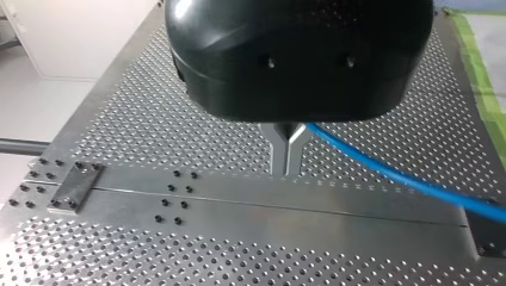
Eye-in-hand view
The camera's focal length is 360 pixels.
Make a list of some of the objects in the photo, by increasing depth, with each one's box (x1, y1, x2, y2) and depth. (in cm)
1. black metal plate: [465, 211, 506, 259], 50.1 cm
2. flat metal bar: [48, 162, 104, 213], 57.1 cm
3. green tape: [444, 8, 506, 169], 70.6 cm
4. flat metal bar: [0, 138, 49, 156], 70.9 cm
5. white cabinet: [0, 0, 156, 81], 181.8 cm

